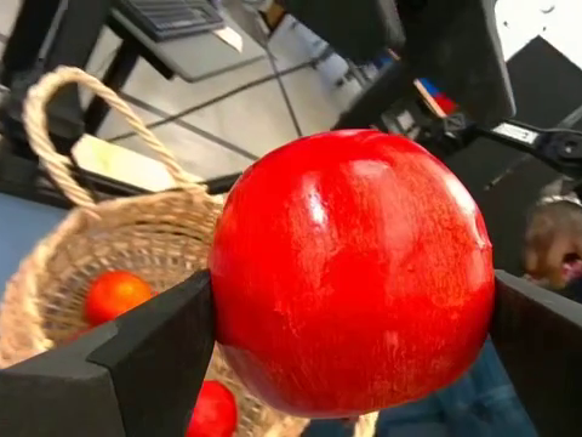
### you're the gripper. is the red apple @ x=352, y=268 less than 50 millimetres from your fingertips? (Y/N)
Y.

